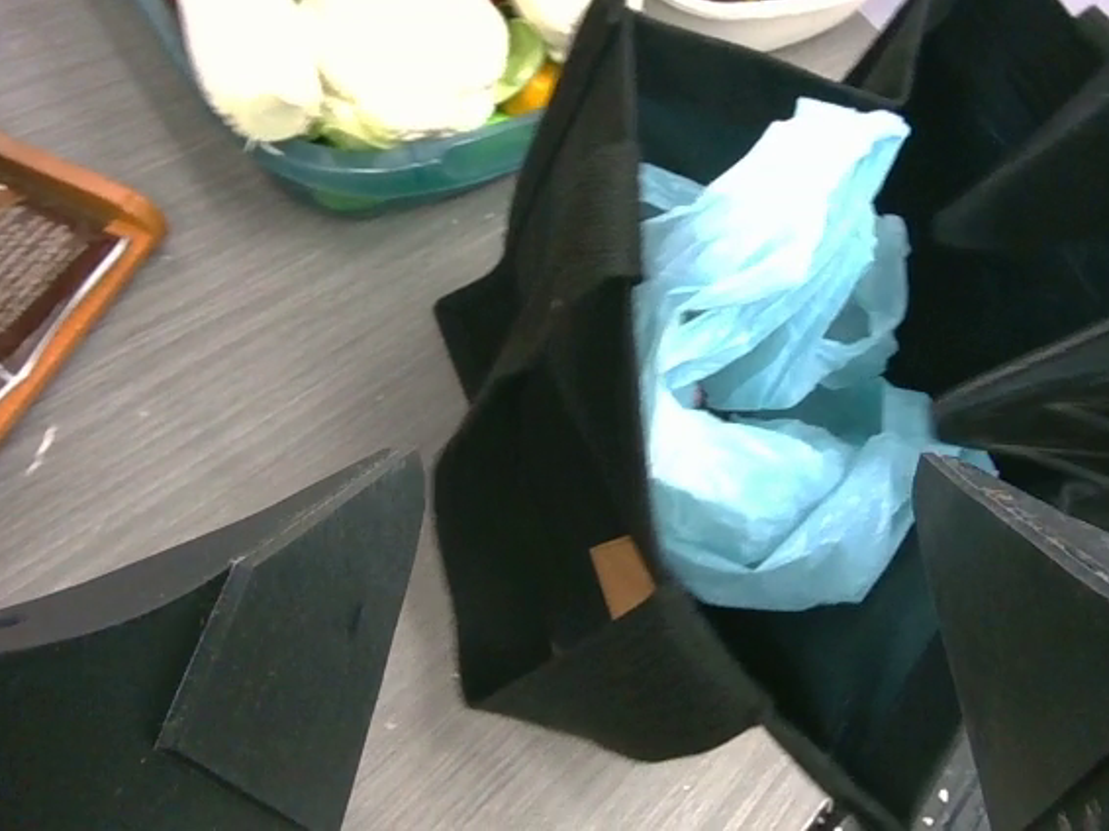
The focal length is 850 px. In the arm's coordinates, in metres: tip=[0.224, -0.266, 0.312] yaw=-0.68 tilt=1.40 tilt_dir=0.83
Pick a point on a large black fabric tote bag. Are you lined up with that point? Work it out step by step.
Large black fabric tote bag: pixel (649, 673)
Going straight down, the gripper lands at: (468, 703)
Error right in the image ~ 0.020 m
Error up in the image ~ -0.021 m, ignoring height (the point only appears above the landing spot because of the viewpoint)
Image right, in the arm's axes = (cos(yaw), sin(yaw)) = (cos(-0.68), sin(-0.68)) = (0.778, -0.629)
Image up, in the arm's axes = (-sin(yaw), cos(yaw)) = (0.629, 0.778)
Move = error right * image right + error up * image up = 0.020 * (0.778, -0.629) + (-0.021) * (0.629, 0.778) = (0.002, -0.029) m
New position = tip + move = (0.224, -0.266) + (0.002, -0.029) = (0.226, -0.295) m
Distance to move = sqrt(0.002**2 + (-0.029)**2) = 0.029 m
Lined up (within 0.02 m)? 0.029 >= 0.02, so no
